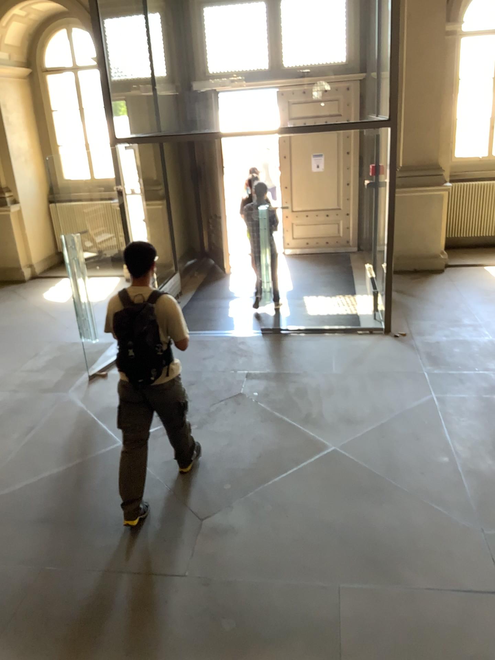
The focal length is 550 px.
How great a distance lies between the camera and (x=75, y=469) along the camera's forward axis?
14.2ft

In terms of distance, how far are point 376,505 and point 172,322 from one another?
1837 millimetres

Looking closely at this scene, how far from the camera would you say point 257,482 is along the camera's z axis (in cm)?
405

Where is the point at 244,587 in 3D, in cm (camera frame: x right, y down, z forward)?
(-1, 151, 314)

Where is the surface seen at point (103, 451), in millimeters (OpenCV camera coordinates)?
(-1186, 1063, 4574)

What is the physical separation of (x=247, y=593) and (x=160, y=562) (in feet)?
1.95

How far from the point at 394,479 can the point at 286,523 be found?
0.89m

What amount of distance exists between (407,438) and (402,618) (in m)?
1.72

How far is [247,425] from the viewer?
484cm

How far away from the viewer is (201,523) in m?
3.66

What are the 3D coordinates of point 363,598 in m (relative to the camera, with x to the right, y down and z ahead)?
(0.64, 1.51, 3.02)

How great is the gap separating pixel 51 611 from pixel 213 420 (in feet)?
7.17

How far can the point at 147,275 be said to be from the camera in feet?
11.5

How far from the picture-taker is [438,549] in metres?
3.32

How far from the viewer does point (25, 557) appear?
11.4 feet

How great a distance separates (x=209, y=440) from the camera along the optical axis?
464 centimetres

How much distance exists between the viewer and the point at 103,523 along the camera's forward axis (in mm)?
3717
